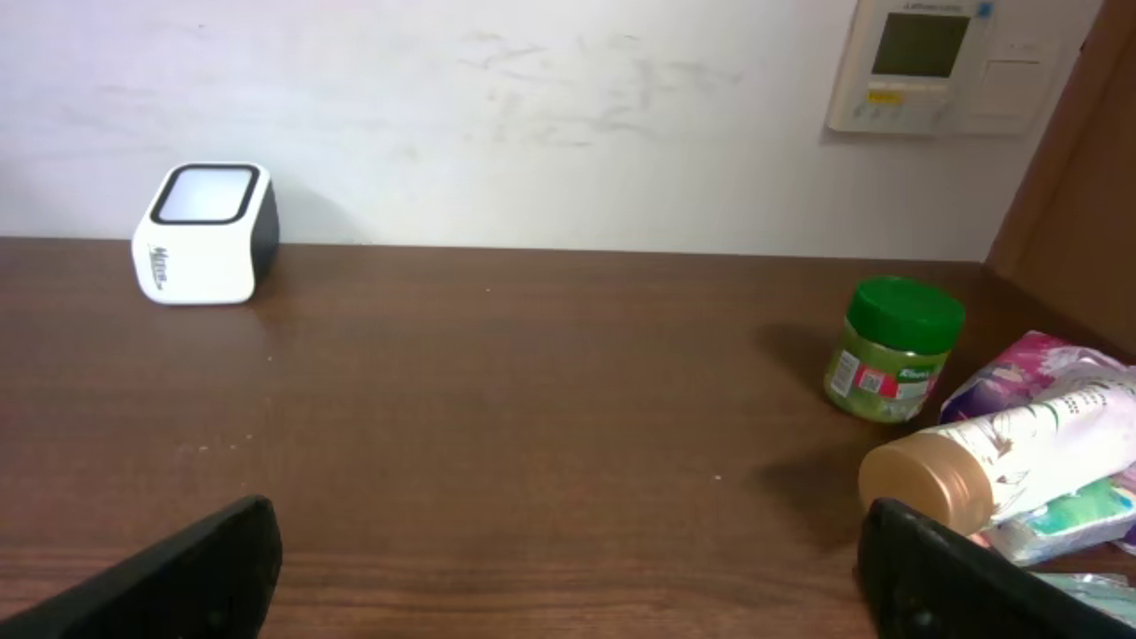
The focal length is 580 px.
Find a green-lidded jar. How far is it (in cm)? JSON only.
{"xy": [906, 318], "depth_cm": 35.1}
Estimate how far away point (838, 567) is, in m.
0.290
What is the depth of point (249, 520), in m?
0.087
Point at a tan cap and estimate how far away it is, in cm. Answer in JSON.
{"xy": [920, 471], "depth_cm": 24.4}
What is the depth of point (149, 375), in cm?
39.5
